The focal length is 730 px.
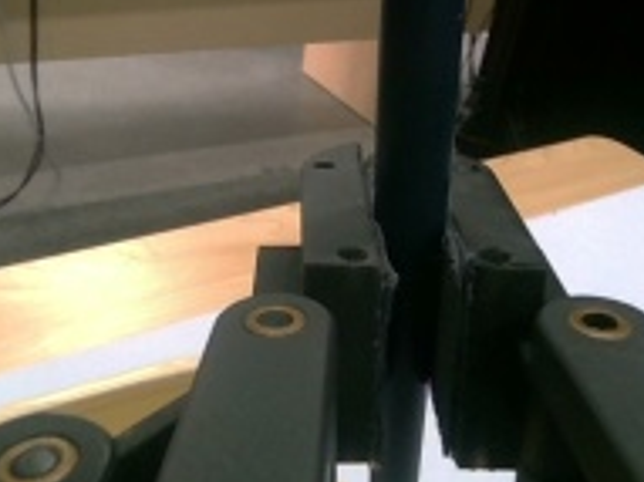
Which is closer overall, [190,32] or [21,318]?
[21,318]

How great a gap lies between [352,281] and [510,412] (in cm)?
2.5

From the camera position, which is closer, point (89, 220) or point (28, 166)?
point (89, 220)

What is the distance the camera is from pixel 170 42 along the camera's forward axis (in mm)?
1572

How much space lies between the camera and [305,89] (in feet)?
7.595

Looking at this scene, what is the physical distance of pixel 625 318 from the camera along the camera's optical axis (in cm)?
7.5

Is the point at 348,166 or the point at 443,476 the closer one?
the point at 348,166

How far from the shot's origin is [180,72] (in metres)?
2.290

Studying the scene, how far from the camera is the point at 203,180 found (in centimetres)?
177.7

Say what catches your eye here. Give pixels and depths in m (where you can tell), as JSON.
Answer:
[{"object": "cup", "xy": [133, 402]}, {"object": "pencil", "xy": [423, 65], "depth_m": 0.081}]

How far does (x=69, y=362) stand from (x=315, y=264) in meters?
0.284

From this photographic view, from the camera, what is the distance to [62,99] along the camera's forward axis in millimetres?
2040

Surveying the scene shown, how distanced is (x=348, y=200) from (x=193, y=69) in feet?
7.643

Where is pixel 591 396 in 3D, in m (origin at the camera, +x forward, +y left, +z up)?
(0.064, -0.023, -0.013)

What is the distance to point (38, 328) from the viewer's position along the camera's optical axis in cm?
37.7

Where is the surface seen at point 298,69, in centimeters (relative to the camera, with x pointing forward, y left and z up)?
(243.3, 8.0, 58.1)

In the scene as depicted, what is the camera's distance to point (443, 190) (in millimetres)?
89

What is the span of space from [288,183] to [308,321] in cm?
175.3
